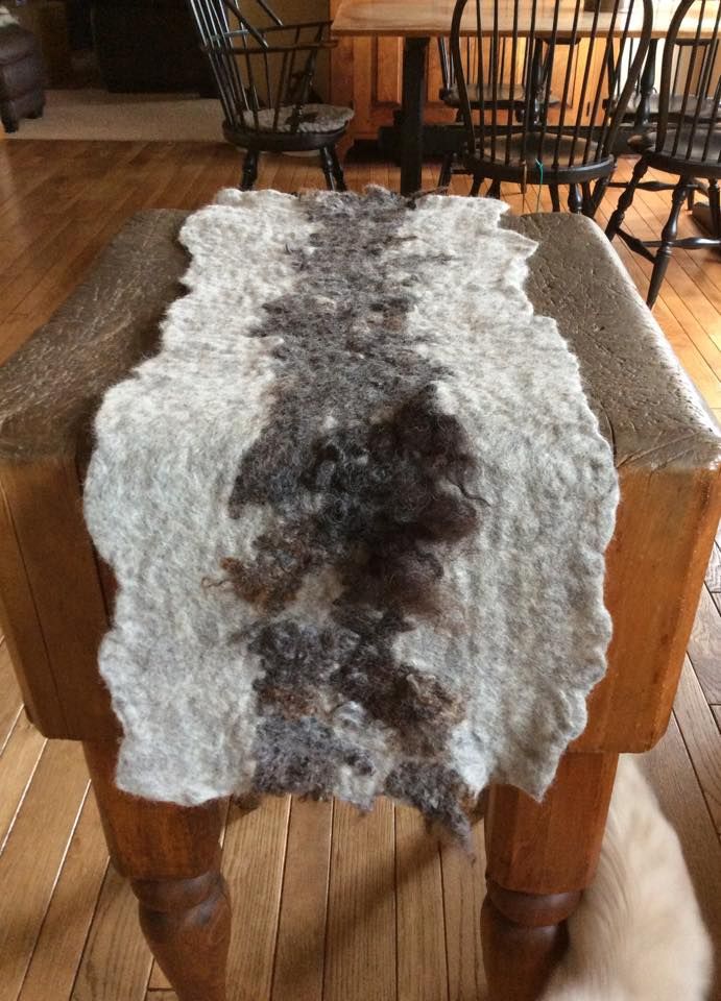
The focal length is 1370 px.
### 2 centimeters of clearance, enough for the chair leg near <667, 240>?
no

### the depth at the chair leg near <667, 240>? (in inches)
171.8 inches

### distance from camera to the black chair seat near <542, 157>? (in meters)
4.229 meters

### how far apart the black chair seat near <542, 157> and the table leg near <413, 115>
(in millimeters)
589 millimeters

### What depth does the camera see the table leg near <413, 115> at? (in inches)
181.5 inches

